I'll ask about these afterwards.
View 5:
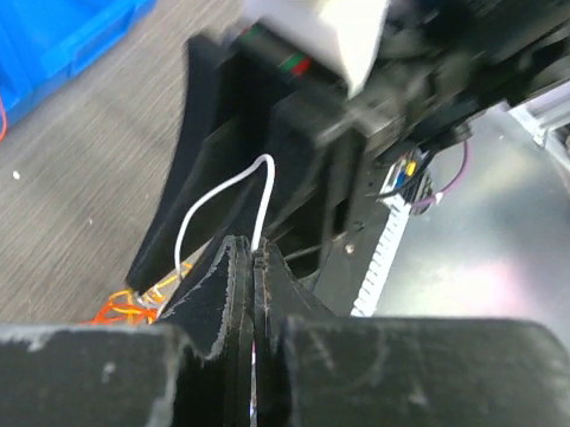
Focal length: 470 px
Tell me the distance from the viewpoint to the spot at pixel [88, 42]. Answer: 0.327 metres
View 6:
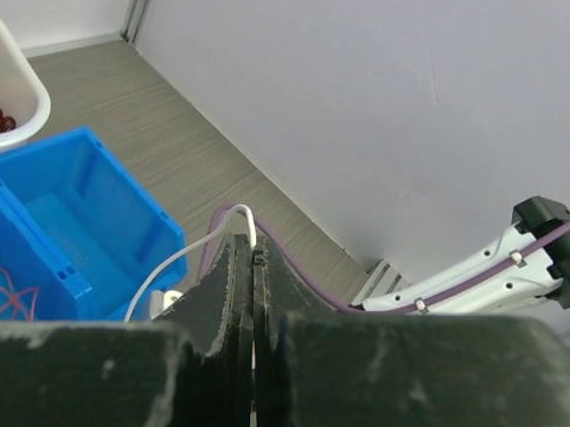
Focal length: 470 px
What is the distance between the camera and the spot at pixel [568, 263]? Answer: 0.411 metres
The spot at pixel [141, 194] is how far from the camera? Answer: 0.589 metres
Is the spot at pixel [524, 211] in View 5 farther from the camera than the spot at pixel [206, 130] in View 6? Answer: Nope
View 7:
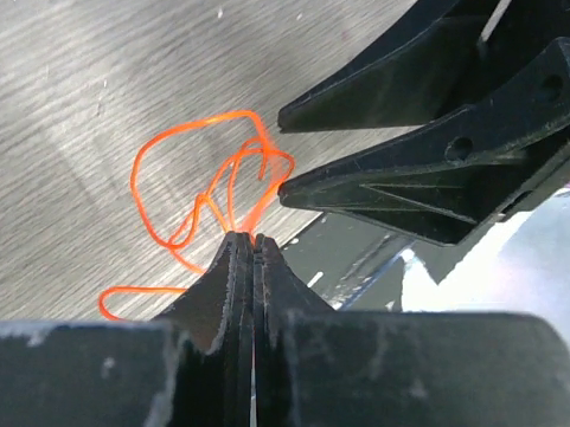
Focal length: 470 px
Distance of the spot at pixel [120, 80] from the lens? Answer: 0.208 metres
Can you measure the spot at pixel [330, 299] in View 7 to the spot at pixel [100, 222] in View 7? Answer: 0.149 metres
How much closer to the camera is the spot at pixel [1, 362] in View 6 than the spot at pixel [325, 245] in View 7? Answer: 0.256 metres
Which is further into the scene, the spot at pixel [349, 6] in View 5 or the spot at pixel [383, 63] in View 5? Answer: The spot at pixel [383, 63] in View 5
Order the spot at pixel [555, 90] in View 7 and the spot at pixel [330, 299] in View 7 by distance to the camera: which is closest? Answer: The spot at pixel [555, 90] in View 7
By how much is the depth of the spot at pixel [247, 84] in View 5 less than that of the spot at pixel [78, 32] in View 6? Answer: 0.700 metres
